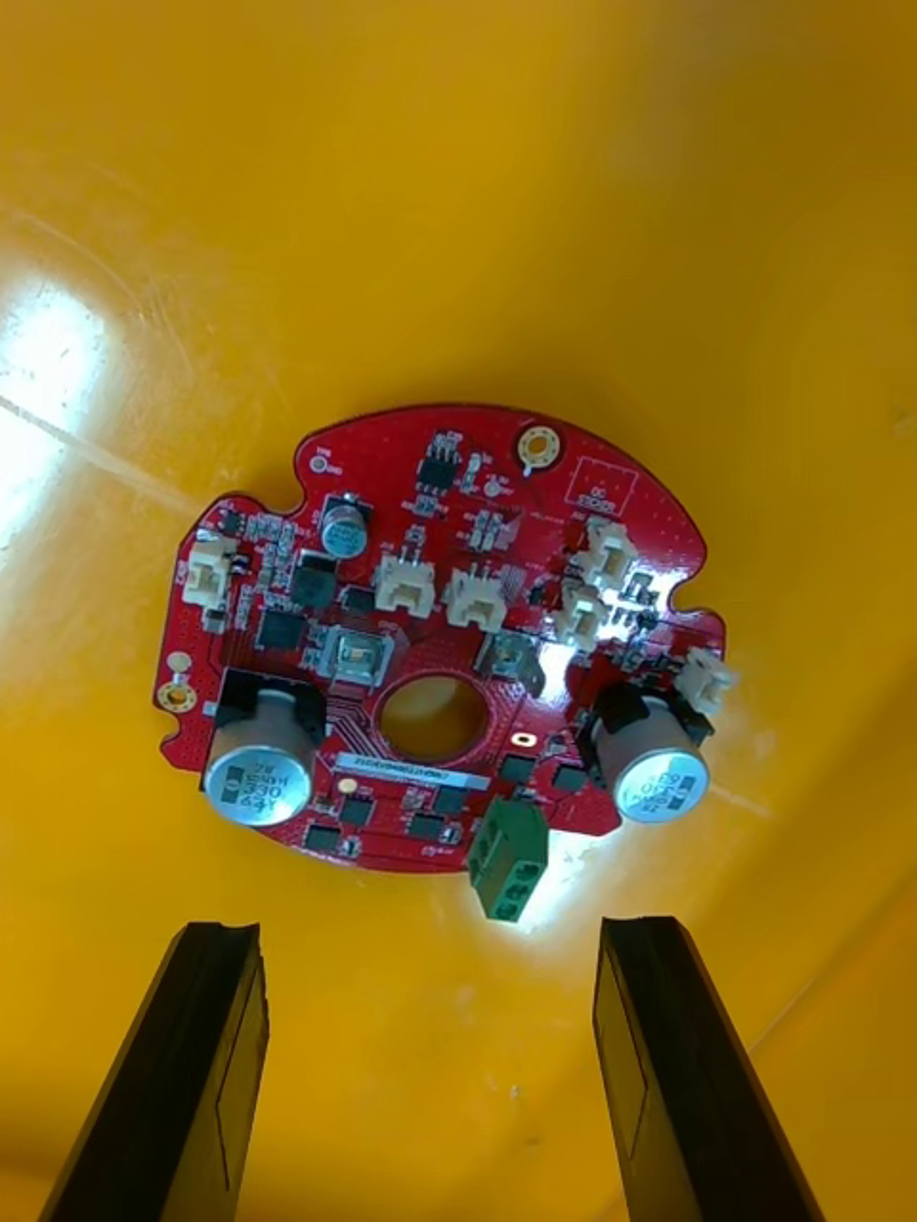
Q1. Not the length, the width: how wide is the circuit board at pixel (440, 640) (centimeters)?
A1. 9.0

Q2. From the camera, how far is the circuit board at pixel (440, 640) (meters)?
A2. 0.121

